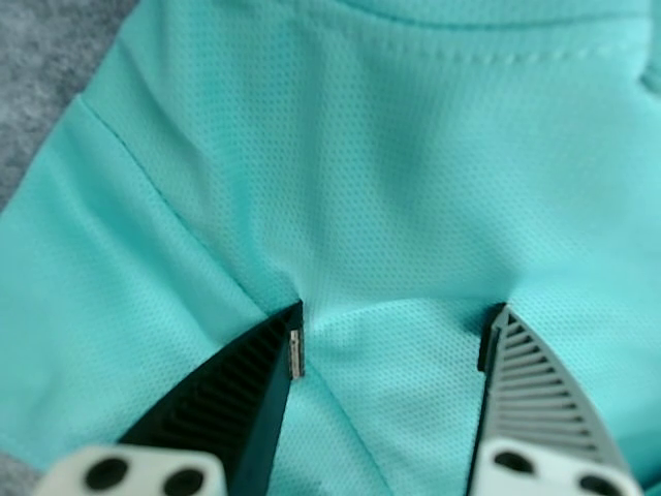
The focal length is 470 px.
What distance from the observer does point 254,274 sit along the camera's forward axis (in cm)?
12.0

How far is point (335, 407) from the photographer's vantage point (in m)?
0.135

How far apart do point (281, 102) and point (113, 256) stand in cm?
5.7

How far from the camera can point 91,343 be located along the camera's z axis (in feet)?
0.403

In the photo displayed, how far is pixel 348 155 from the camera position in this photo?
0.348 ft

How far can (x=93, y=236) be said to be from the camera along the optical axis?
11.6 centimetres

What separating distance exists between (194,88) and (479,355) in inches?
3.74

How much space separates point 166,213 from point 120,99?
27 millimetres

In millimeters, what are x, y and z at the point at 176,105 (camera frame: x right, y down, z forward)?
(-32, -30, 103)

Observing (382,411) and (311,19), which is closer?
(311,19)

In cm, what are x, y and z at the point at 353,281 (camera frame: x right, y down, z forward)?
(0.8, 1.0, 11.8)

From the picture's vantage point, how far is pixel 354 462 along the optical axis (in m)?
0.138

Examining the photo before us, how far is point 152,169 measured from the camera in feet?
0.364

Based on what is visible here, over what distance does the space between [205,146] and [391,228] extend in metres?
0.047

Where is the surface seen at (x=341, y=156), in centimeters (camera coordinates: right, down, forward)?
(0.5, -2.0, 10.6)

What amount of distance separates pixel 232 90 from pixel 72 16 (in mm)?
35

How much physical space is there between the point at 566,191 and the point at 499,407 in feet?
0.173

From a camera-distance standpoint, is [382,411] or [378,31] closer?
[378,31]

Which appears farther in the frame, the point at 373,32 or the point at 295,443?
the point at 295,443

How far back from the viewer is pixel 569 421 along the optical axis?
0.083 meters

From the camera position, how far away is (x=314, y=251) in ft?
0.382
